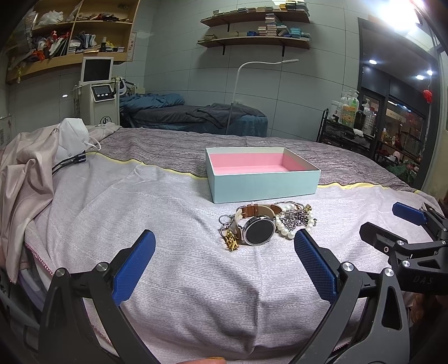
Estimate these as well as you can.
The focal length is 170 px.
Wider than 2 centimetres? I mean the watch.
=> yep
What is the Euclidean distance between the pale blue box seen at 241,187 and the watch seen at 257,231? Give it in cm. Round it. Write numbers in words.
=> nine centimetres
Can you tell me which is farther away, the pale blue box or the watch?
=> the pale blue box
